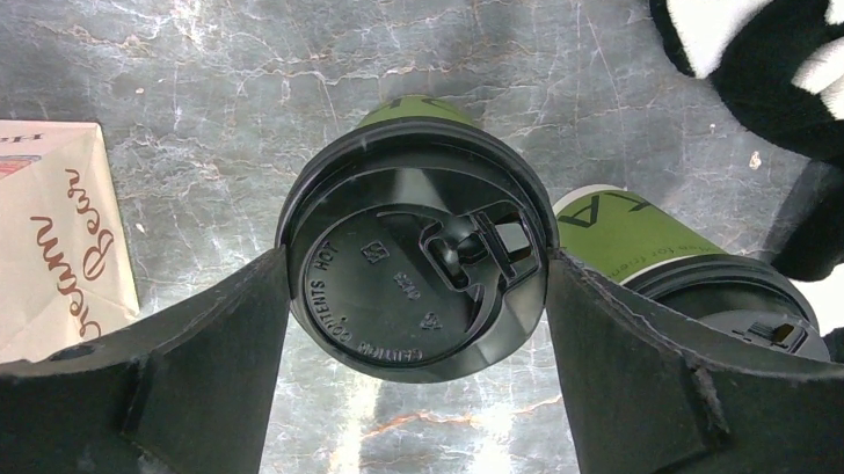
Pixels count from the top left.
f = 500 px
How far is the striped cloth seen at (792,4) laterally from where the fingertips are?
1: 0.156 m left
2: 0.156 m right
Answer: 2
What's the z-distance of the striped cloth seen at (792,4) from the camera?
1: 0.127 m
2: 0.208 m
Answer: 2
